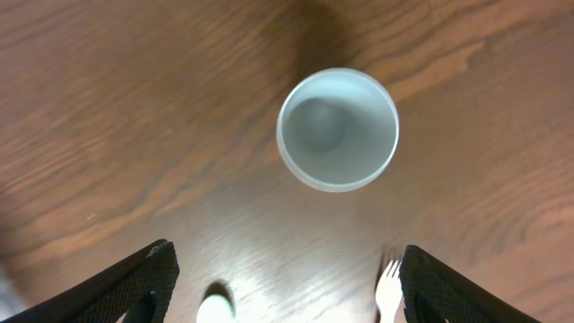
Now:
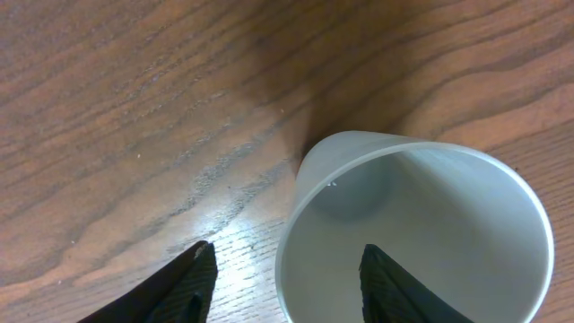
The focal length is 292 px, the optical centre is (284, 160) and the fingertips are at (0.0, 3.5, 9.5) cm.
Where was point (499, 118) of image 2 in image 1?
[403, 82]
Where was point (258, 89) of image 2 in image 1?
[263, 77]
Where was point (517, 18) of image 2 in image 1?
[400, 27]
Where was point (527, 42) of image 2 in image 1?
[408, 39]
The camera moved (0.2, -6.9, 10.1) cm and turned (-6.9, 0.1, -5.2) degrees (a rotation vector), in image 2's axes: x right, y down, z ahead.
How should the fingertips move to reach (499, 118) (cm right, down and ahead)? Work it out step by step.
Match in image 1: (403, 82)
Lens distortion: small
Corrected for the turn = (403, 82) rotated by (6.9, -0.1, 5.2) degrees = (415, 55)
Disparity in x = 415 - 499 = -84 px
Pixels from centre = 415 - 284 = 131 px
Depth = (focal length × move right - pixels from centre × move ahead) / disparity = (292 × 0.2 - 131 × 10.1) / (-84) = (58.4 - 1323.1) / (-84) = -1264.7 / (-84) = 15.1 cm
Right of the camera ≈ 11.3 cm
Down from the camera ≈ -2.2 cm
From the fingertips = (right, down, depth) - fingertips = (11.3, -2.2, 15.1) - (0.0, 3.5, 9.5) = (11.3, -5.7, 5.6) cm
Between the fingers? no
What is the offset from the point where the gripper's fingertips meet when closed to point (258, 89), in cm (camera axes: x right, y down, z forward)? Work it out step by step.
Match in image 1: (263, 77)
Lens distortion: small
Corrected for the turn = (263, 77) rotated by (6.9, -0.1, 5.2) degrees = (271, 36)
Disparity in y = 36 - 89 = -53 px
Pixels from centre = 36 - 160 = -124 px
Depth = (focal length × move down - pixels from centre × move ahead) / disparity = (292 × (-6.9) - (-124) × 10.1) / (-53) = (-2014.8 - (-1252.4)) / (-53) = -762.4 / (-53) = 14.4 cm
Right of the camera = (x - centre x) × depth / focal length = (258 - 284) × 14.4 / 292 = -1.3 cm
Down from the camera = (y - centre y) × depth / focal length = (89 - 160) × 14.4 / 292 = -3.5 cm
From the fingertips = (right, down, depth) - fingertips = (-1.3, -3.5, 14.4) - (0.0, 3.5, 9.5) = (-1.3, -7.0, 4.9) cm
Between the fingers? no
